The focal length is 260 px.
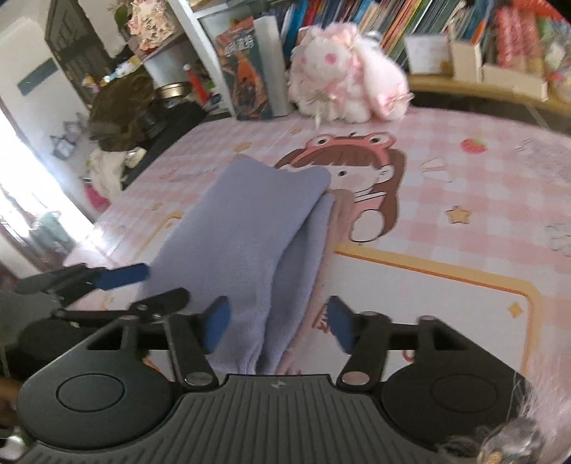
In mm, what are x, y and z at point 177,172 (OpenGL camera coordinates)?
(-219, 146, -554)

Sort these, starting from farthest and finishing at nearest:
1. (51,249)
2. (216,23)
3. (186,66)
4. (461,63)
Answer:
(51,249) → (186,66) → (216,23) → (461,63)

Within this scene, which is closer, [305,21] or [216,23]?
[305,21]

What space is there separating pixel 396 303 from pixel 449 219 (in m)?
0.10

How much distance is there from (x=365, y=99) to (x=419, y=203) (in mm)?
212

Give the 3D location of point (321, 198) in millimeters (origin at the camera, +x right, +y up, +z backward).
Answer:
(43, 38, -253)

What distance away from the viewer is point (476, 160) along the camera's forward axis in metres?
0.25

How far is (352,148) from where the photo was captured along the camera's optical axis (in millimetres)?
359

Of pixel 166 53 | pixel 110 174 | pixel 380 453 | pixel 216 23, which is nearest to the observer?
pixel 380 453

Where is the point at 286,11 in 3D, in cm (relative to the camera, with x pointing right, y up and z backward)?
(2.3, 49.4, -42.4)

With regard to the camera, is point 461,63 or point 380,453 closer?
point 380,453

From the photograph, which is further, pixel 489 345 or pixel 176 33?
pixel 176 33

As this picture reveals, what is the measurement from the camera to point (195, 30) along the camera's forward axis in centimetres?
47.5

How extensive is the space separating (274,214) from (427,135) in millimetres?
262

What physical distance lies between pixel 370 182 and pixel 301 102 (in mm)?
260

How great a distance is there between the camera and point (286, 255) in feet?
0.71

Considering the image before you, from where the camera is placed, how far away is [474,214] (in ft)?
0.69

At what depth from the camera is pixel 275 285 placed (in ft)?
0.67

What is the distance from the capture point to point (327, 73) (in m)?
0.36

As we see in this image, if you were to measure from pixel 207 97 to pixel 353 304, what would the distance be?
751mm

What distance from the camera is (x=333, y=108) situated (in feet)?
1.32

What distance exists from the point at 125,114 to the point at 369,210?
0.80 meters

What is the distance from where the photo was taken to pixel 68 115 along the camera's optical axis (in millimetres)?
1799
